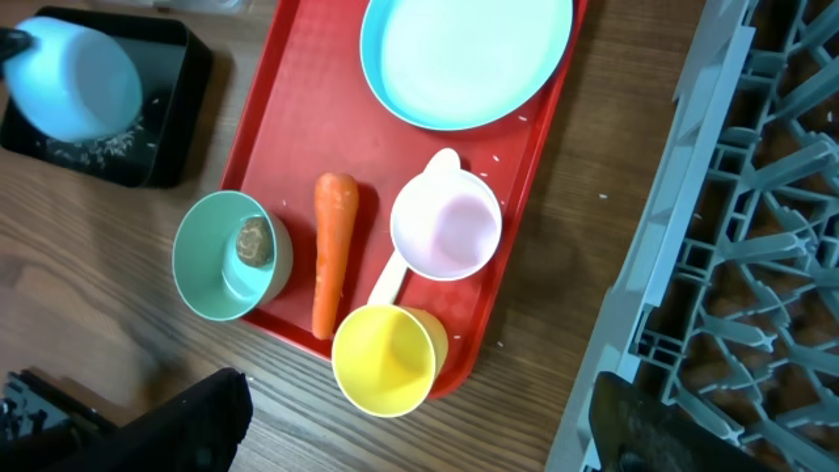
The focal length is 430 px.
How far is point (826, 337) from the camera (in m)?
0.281
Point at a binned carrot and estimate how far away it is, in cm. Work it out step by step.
Position in the image: (336, 188)
Edge pixels: (334, 331), (337, 174)
Size in pixels = √((337 − 334)² + (331 − 174)²) = 157 px
Real size ≈ 14.1 cm
Distance = focal length × real size / size in pixels = 430 × 14.1 / 157 = 38.6 cm
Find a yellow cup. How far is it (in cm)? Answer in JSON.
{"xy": [391, 341], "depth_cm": 35.7}
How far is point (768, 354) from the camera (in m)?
0.282
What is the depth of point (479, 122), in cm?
36.1
